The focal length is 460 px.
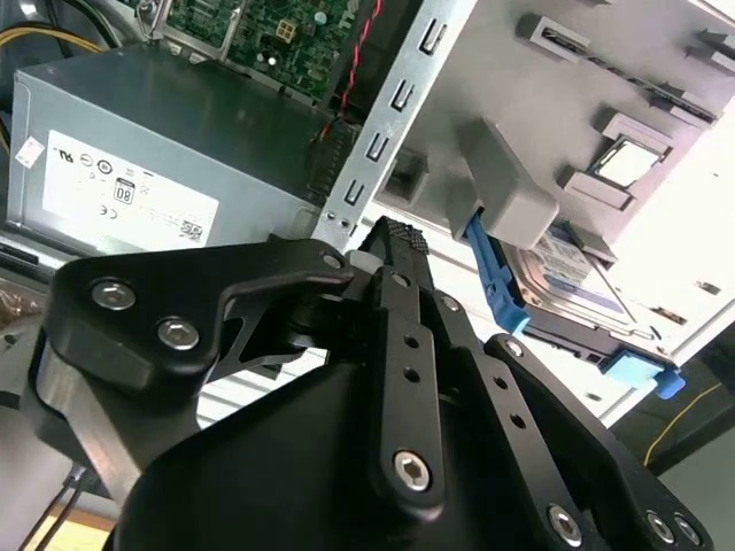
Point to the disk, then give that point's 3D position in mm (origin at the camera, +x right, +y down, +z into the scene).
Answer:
[569, 281], at (127, 5, 284)

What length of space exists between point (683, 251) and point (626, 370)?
0.20 m

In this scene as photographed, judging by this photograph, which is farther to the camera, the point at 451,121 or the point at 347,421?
the point at 451,121

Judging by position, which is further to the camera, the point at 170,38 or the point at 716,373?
the point at 716,373

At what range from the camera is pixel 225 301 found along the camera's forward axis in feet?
0.28

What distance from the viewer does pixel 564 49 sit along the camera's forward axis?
0.29 meters

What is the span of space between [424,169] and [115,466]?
293 mm

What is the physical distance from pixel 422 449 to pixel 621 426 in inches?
76.47

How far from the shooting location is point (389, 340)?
89 millimetres

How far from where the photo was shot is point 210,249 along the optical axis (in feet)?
0.31

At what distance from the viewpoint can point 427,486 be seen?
6.3cm

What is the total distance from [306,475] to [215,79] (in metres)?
0.28

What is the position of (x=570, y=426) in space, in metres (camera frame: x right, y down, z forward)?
(0.044, 0.033, 0.097)

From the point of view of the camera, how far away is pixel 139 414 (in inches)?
2.66

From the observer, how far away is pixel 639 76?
313mm

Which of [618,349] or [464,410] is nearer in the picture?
[464,410]

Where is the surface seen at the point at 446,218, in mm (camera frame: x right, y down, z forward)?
(67, -45, 378)

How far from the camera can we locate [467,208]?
1.112ft
